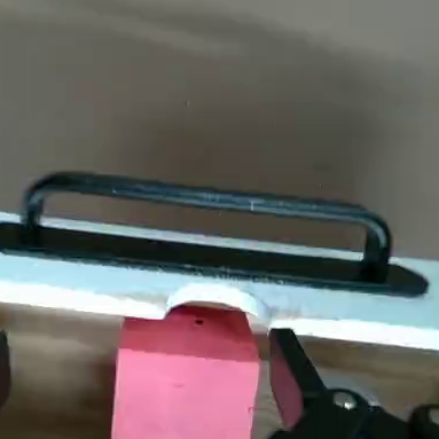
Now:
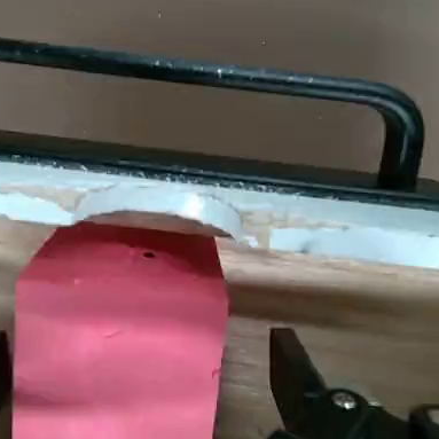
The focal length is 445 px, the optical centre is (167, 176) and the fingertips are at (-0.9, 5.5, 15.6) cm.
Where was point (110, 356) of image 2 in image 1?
[178, 400]
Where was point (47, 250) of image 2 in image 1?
[134, 323]
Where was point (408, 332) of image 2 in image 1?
[388, 373]
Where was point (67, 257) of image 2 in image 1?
[146, 326]
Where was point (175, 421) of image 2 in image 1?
out of view
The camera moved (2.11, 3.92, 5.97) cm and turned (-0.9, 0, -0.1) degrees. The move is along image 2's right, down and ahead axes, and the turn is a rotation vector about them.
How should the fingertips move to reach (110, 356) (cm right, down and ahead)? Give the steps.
Match in image 1: (178, 400)
Lens distortion: small
Without the rotation = (178, 400) rotated by (0.9, 0, 0.1) degrees = (178, 391)
Parallax in x = 178 - 110 = 68 px
Pixels from centre = 178 - 167 = 11 px
Depth = (focal length · move right - pixels from centre · move ahead) / parallax = (445 · 2.11 - 11 · 5.97) / 68 = (938.95 - 65.67) / 68 = 873.28 / 68 = 12.8 cm
Right of the camera = (x - centre x) · depth / focal length = (110 - 167) · 12.8 / 445 = -1.6 cm
Down from the camera = (y - centre y) · depth / focal length = (356 - 176) · 12.8 / 445 = 5.2 cm
From the fingertips = (right, down, depth) - fingertips = (-1.6, 5.2, 12.8) - (-0.9, 5.5, 15.6) = (-0.7, -0.3, -2.8) cm
Between the fingers? maybe
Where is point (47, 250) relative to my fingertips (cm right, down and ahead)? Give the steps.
Match in image 1: (134, 323)
Lens distortion: small
Without the rotation = (134, 323) rotated by (0.9, 0, 0.1) degrees = (134, 315)
Parallax in x = 134 - 47 = 87 px
Pixels from centre = 134 - 167 = -33 px
Depth = (focal length · move right - pixels from centre · move ahead) / parallax = (445 · 2.11 - (-33) · 5.97) / 87 = (938.95 - (-197.01)) / 87 = 1135.96 / 87 = 13.1 cm
Right of the camera = (x - centre x) · depth / focal length = (47 - 167) · 13.1 / 445 = -3.5 cm
Down from the camera = (y - centre y) · depth / focal length = (250 - 176) · 13.1 / 445 = 2.2 cm
From the fingertips = (right, down, depth) - fingertips = (-3.5, 2.2, 13.1) - (-0.9, 5.5, 15.6) = (-2.6, -3.3, -2.5) cm
Between the fingers? no
